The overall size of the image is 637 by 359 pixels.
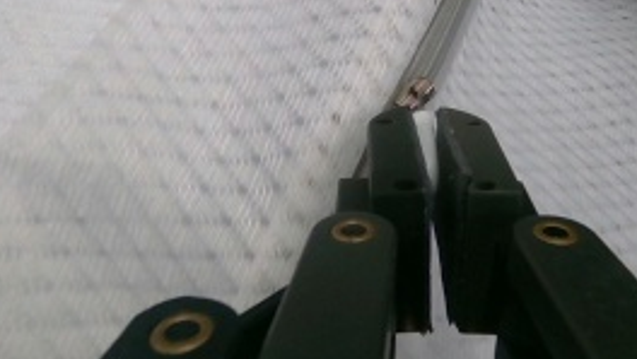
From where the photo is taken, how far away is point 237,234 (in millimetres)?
126

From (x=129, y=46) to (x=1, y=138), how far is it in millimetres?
41

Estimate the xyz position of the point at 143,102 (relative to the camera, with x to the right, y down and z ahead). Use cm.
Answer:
(-4.6, -2.1, 14.7)

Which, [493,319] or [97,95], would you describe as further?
[97,95]

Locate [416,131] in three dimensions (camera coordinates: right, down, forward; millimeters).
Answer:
(20, -10, 106)

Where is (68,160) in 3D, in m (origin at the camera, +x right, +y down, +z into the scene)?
(-0.062, -0.005, 0.141)

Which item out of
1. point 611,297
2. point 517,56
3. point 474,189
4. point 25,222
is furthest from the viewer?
point 517,56

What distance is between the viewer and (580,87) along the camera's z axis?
0.176 meters

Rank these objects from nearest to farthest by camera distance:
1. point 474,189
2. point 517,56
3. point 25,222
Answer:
point 474,189 < point 25,222 < point 517,56

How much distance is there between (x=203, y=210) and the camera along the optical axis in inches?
5.45

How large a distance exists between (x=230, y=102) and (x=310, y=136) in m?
0.027

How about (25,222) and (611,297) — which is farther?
(25,222)

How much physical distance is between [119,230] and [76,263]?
0.012 meters

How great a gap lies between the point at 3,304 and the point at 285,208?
65 mm

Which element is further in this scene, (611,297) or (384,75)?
(384,75)

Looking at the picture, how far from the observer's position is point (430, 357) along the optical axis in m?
0.130

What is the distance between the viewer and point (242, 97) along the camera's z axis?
0.484 ft

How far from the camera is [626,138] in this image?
0.169 meters

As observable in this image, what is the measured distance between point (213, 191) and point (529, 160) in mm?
97

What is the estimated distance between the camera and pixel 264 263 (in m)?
0.123

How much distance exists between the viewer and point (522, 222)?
2.90 inches

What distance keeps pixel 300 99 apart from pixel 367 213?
6.7 centimetres

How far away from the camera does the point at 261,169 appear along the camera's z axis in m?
0.134
